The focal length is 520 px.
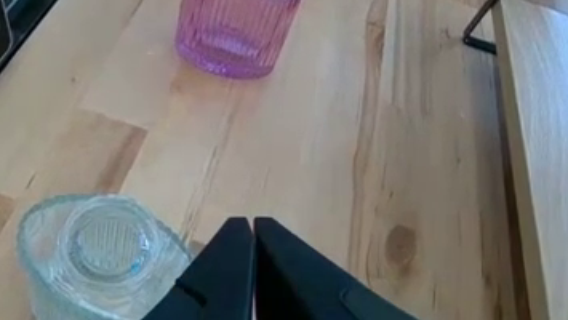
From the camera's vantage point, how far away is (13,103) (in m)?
0.278

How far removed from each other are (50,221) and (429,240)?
0.705 ft

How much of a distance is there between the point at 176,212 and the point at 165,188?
1.6 centimetres

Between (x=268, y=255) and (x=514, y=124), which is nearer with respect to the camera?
(x=268, y=255)

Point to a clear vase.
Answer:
[98,261]

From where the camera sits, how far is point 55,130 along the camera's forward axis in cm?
27.6

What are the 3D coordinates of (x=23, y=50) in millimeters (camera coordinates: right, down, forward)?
(-162, -68, 302)

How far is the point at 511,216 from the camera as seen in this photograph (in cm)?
34.1

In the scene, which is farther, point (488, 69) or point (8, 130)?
point (488, 69)

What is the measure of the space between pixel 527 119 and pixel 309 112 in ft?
0.413

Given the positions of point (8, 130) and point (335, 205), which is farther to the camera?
point (335, 205)

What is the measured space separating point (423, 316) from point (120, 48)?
0.237m

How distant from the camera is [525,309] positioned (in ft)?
0.993

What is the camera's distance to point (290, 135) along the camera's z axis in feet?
1.071

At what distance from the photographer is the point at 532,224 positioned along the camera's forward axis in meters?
0.281

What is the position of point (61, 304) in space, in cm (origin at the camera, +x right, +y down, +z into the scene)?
(-7.5, 4.9, 16.7)

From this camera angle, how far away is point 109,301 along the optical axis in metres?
0.166

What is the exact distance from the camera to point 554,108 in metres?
0.342
